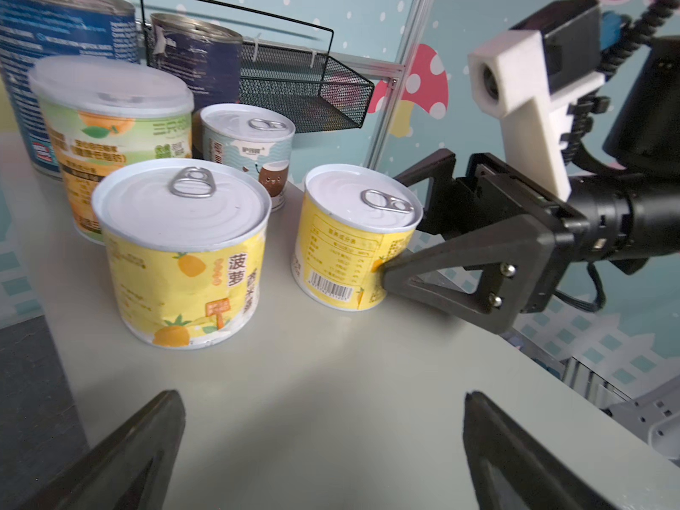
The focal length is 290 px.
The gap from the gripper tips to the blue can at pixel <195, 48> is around 258 mm.
